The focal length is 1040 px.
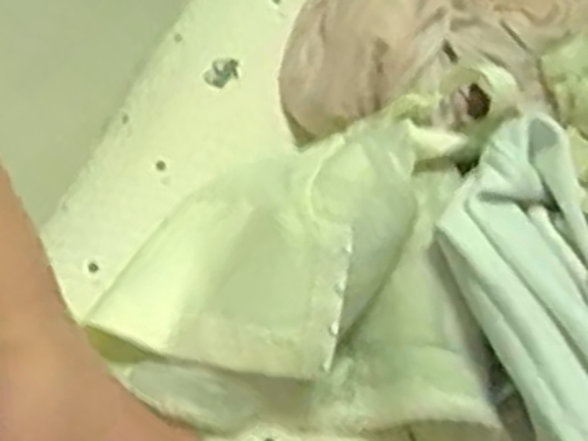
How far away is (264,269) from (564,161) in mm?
152

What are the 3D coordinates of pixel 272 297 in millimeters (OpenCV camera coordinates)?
(-10, 35, 481)

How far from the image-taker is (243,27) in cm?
66.9

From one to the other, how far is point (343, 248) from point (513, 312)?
0.256ft

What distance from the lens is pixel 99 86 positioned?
1844 millimetres

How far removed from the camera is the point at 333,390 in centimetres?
51.9

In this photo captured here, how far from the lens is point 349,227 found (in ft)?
1.556

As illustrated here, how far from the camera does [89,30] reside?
1.833 metres

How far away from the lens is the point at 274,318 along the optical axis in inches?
18.91

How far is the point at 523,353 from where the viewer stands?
1.496ft

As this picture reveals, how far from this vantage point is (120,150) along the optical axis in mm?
637

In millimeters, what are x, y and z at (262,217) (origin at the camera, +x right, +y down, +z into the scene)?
(-15, -2, 502)

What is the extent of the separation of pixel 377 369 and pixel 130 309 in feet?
0.413

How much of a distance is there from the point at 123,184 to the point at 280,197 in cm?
14.3

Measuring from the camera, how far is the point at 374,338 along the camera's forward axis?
0.520 metres

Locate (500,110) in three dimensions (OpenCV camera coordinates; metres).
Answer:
(0.109, -0.059, 0.554)
